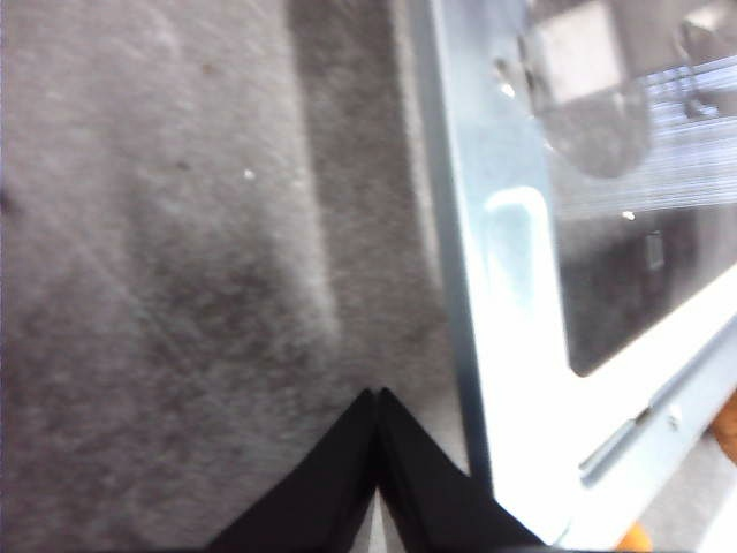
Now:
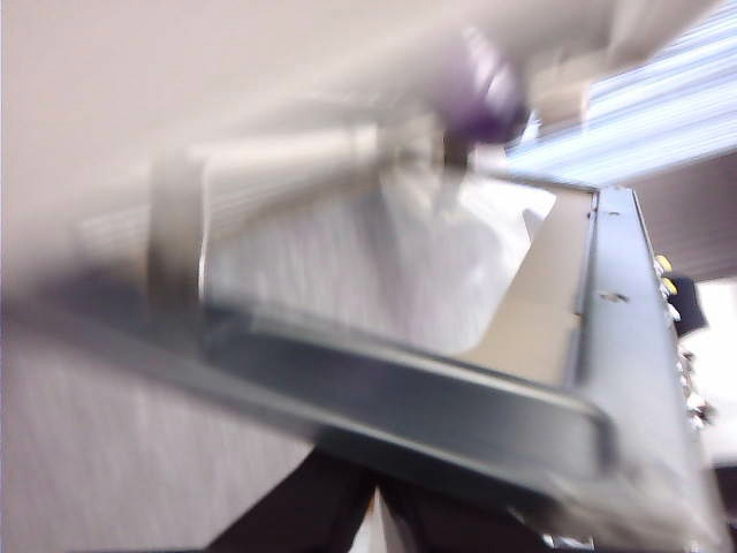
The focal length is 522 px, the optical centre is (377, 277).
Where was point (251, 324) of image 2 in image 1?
moved
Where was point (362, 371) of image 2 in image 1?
moved
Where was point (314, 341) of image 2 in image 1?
moved
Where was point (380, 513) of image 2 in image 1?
moved
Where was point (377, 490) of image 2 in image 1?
on the gripper
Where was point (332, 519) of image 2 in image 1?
on the gripper
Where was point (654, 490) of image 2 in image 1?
moved
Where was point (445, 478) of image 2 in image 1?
on the gripper
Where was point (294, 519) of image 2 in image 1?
on the gripper
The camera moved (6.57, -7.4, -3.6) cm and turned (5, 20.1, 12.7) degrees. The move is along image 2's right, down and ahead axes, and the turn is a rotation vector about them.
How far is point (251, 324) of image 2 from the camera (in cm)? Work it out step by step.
Match in image 1: it moved, so can't triangulate
Estimated depth: about 11.5 cm
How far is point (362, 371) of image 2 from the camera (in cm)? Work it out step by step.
Match in image 1: it moved, so can't triangulate
Estimated depth: about 9.9 cm
